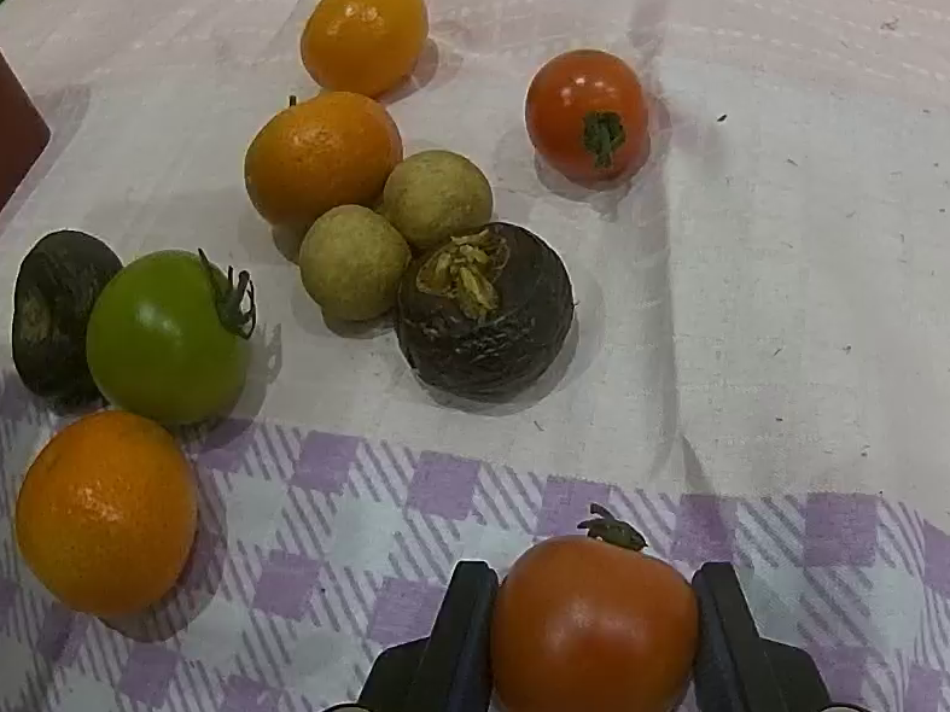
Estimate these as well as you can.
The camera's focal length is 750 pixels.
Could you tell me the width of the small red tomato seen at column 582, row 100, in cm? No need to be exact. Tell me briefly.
I'd say 3 cm.
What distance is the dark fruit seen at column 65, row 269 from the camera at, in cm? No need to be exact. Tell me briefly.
Close to 14 cm.
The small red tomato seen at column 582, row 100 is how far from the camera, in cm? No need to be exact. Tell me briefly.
The depth is 16 cm.
